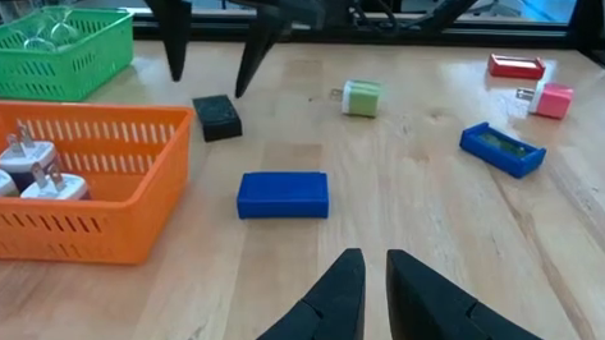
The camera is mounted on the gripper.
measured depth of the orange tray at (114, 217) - 22.1 cm
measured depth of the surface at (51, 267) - 25.3 cm
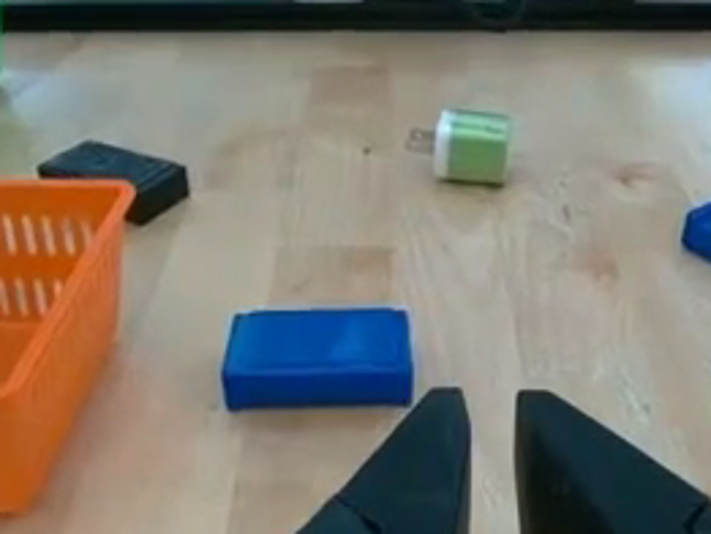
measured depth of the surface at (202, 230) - 39.0 cm
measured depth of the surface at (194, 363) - 31.4 cm
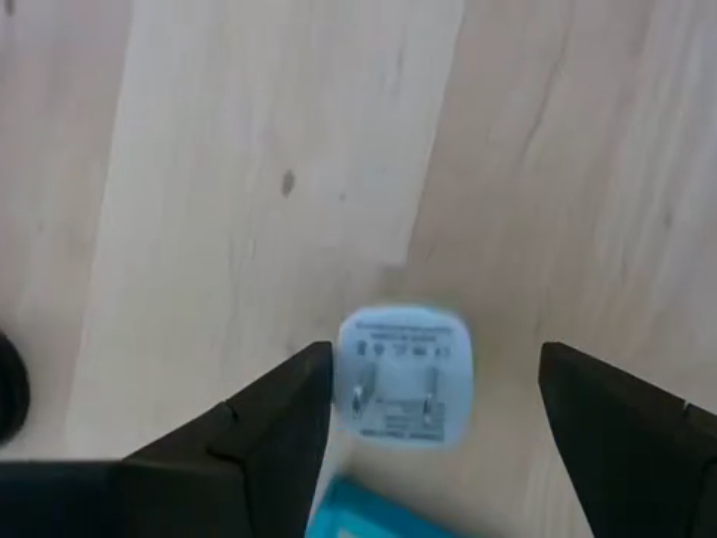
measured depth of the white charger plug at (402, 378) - 10.1 cm
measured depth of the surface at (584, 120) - 12.2 cm
